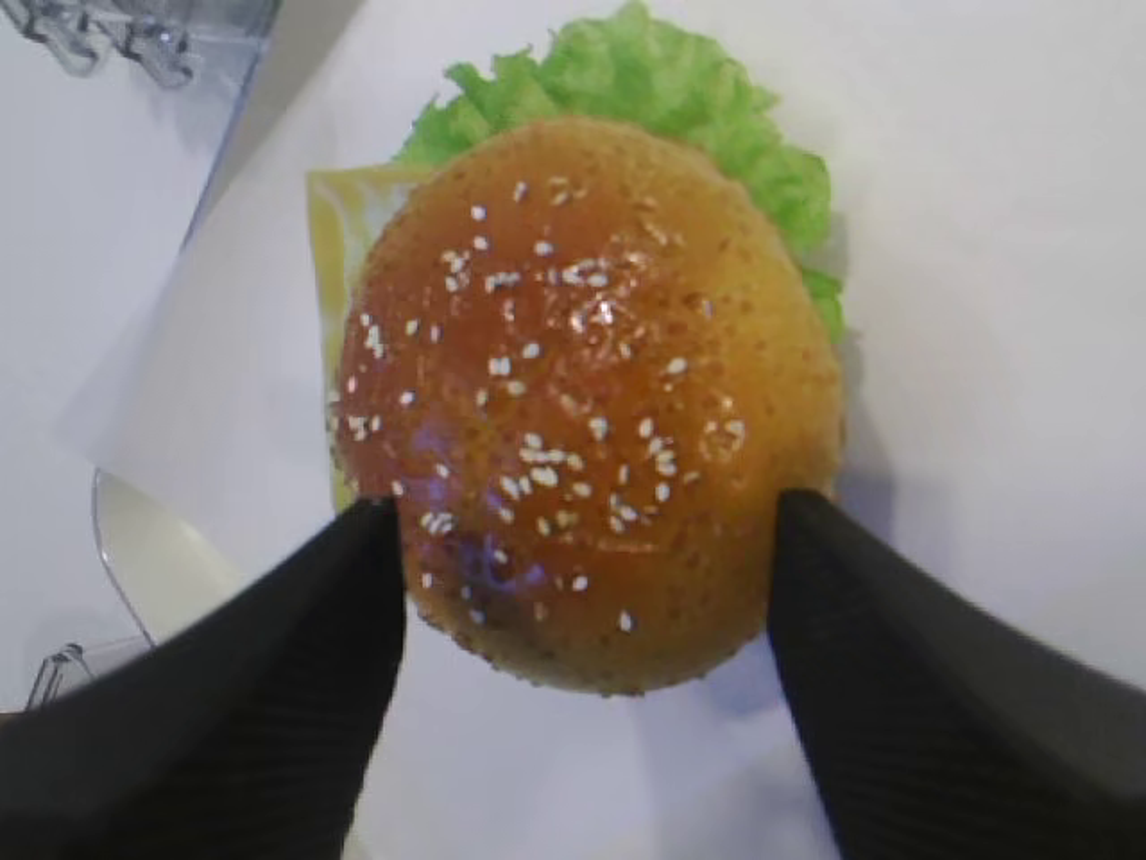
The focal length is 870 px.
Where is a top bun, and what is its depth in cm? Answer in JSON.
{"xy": [591, 371], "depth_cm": 11.7}
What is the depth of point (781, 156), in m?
0.16
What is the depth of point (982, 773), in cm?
6.4
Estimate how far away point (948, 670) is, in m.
0.07
